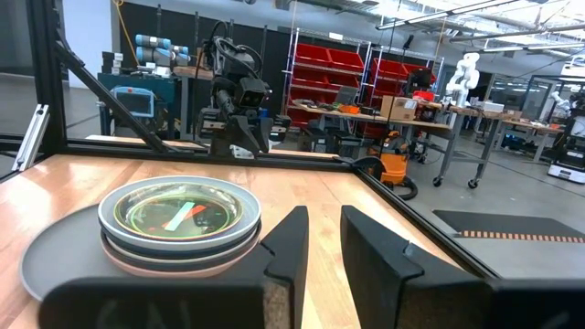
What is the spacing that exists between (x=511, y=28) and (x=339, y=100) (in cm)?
375.3

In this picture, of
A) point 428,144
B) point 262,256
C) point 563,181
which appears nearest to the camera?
point 262,256

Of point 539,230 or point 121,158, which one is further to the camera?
point 539,230

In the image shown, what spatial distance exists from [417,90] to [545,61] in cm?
304.9

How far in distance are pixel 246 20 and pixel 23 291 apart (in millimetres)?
4610

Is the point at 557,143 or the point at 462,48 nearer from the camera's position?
the point at 557,143

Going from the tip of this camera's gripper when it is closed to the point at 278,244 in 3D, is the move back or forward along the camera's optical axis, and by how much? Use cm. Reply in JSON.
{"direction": "back", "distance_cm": 3.6}

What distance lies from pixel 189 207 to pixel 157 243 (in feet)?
0.375

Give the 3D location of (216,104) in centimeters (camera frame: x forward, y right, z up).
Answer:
(60.3, -15.8, 12.5)

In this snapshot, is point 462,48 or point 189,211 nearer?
point 189,211

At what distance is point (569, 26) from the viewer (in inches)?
183.53

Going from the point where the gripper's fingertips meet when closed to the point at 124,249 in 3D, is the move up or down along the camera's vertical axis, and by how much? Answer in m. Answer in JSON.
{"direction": "down", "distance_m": 0.065}

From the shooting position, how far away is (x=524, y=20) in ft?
15.558

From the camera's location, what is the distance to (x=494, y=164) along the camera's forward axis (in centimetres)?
490.9

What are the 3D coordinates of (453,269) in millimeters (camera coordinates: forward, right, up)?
(61, 33, -21)

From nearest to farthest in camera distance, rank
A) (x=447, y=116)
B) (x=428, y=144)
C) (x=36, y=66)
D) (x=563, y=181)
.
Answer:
(x=36, y=66) < (x=447, y=116) < (x=428, y=144) < (x=563, y=181)

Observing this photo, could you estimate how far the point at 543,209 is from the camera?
125.14 inches

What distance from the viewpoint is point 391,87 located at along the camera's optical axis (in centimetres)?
434.9

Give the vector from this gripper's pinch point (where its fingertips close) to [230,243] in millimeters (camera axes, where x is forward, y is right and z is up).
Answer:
(211, -78, -66)

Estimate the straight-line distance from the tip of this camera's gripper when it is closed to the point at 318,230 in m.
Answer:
0.385

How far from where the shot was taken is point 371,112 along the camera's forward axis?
3255 mm

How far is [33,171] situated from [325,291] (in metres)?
0.563

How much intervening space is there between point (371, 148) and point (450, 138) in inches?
38.38

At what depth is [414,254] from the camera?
0.068m

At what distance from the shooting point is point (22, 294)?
280 mm

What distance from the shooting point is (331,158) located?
85.0 cm

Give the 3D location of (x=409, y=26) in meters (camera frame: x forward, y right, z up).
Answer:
(4.989, 1.962, 2.357)
